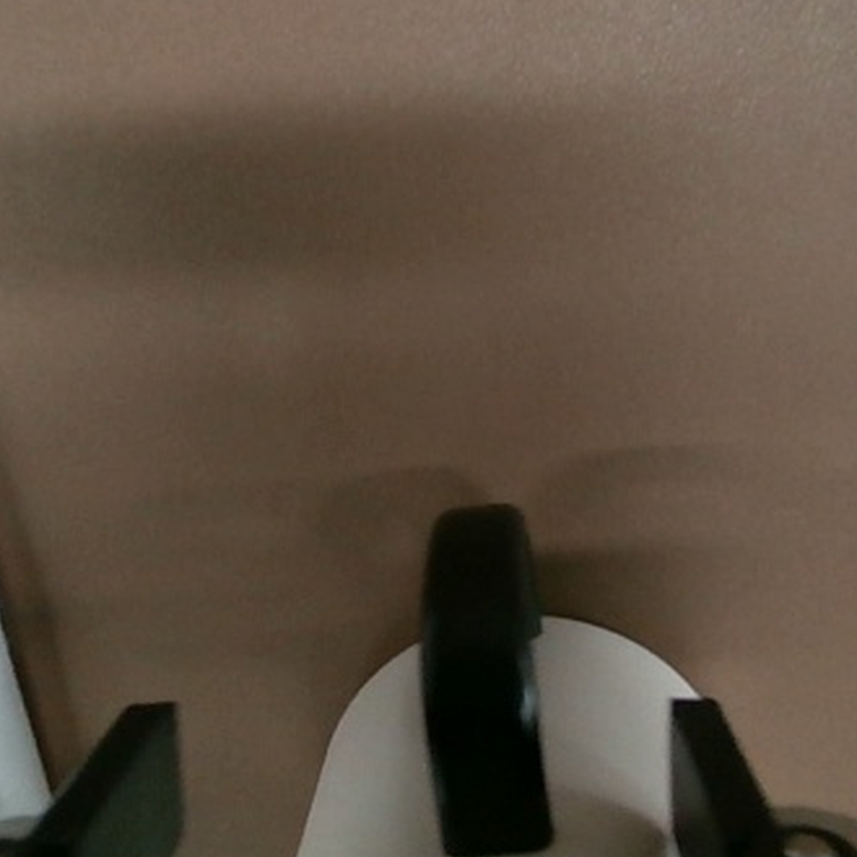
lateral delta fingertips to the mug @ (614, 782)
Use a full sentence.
Taken left-right from the claw, the mug @ (614, 782) is located 30 mm to the right.
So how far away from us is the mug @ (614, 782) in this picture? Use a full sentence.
The distance from the camera to the mug @ (614, 782) is 153 mm.
